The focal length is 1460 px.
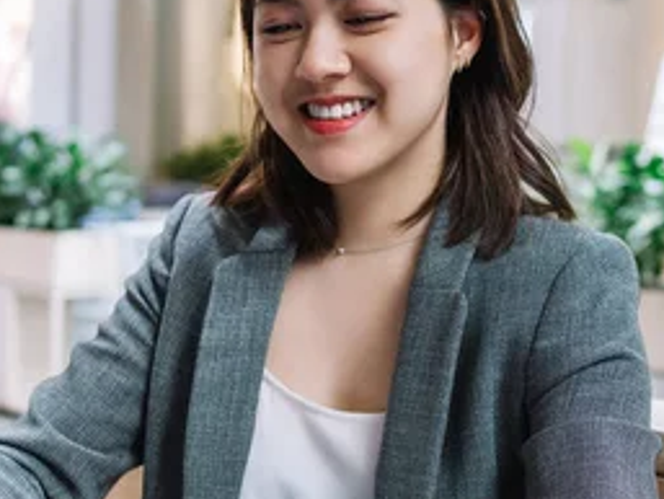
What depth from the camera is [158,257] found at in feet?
4.96

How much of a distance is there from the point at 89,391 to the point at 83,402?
14 mm

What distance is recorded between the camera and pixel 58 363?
5.70m

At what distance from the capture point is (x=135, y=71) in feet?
36.9

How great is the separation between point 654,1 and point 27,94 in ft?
17.5

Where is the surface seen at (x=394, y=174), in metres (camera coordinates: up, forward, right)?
(0.07, 1.40, 0.06)

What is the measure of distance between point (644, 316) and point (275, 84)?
345 cm

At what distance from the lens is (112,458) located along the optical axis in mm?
1394

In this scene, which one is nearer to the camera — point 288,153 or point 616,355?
point 616,355

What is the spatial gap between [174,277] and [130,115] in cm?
992

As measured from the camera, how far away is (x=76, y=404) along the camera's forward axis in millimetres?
1390

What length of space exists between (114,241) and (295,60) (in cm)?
458

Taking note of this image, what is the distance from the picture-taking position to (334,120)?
51.5 inches

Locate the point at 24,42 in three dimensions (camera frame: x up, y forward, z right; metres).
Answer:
(1.64, 11.56, -2.44)

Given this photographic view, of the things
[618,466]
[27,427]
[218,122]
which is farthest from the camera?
[218,122]

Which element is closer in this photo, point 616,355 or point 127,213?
point 616,355

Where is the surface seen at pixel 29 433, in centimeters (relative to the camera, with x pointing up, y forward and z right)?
(-17, 132, -28)

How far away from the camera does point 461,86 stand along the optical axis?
1.46 metres

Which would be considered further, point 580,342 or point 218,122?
point 218,122

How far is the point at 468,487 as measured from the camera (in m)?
1.27

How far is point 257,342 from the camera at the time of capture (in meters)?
1.38

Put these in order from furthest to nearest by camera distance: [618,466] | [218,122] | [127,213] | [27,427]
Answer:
[218,122]
[127,213]
[27,427]
[618,466]

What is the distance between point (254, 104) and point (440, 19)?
0.87ft
